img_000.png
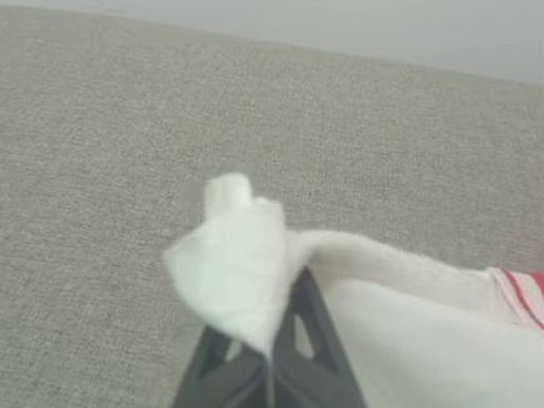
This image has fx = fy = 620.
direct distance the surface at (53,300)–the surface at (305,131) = 15.8 cm
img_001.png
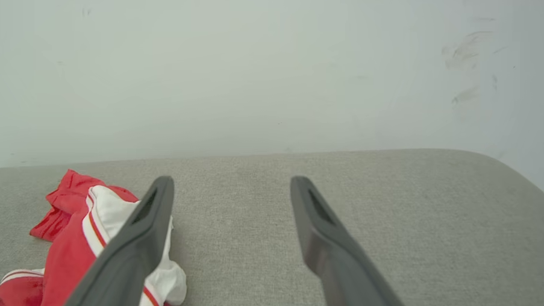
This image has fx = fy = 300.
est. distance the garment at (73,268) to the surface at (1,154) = 81.2 cm
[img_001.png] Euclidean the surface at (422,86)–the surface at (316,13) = 25.6 cm
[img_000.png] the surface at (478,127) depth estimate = 35.0 cm
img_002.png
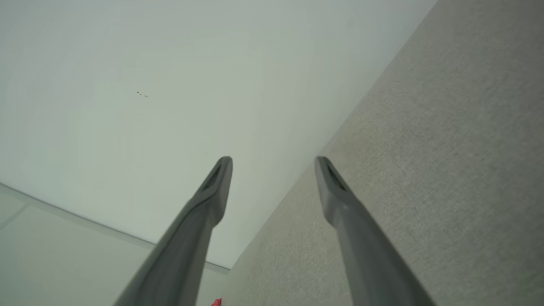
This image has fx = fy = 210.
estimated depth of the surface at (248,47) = 54.8 cm
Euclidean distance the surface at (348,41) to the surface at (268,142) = 36.5 cm
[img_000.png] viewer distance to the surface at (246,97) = 35.1 cm
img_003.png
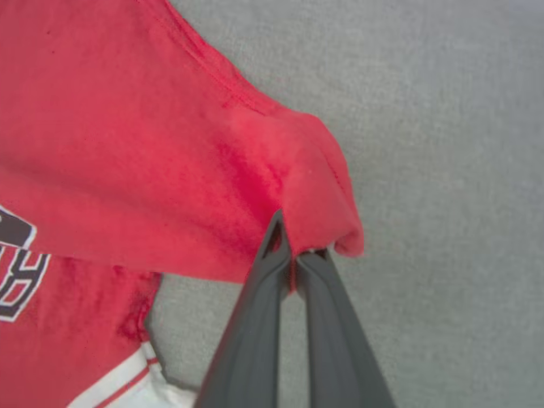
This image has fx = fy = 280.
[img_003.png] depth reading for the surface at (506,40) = 19.7 cm
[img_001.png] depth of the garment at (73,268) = 20.6 cm
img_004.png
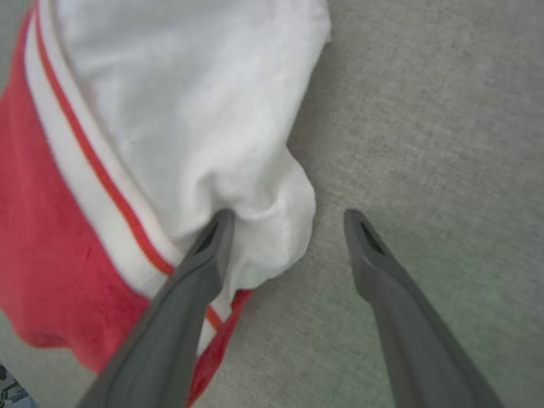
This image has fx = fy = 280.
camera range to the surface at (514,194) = 9.9 cm
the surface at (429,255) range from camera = 10.5 cm
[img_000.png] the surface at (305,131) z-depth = 32.4 cm
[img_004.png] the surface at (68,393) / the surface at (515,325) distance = 23.0 cm
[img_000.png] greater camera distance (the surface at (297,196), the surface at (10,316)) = The surface at (297,196)
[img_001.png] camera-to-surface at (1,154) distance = 72.4 cm
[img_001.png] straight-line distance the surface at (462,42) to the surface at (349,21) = 21.3 cm
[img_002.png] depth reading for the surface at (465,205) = 15.6 cm
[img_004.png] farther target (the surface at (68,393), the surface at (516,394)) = The surface at (68,393)
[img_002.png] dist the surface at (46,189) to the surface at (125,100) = 67.5 cm
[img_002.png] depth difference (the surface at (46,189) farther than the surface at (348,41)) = 35.8 cm
